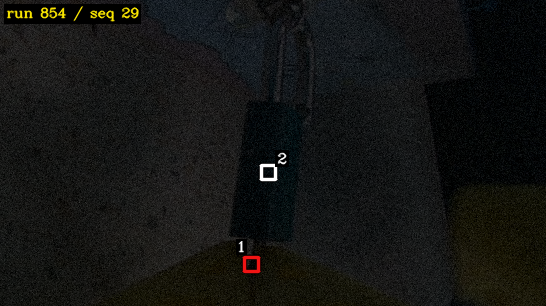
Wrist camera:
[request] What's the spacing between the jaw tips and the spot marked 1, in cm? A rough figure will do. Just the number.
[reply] 1
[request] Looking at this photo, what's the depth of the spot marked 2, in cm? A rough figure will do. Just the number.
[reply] 9
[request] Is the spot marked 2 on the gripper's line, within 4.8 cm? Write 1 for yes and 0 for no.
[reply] 1
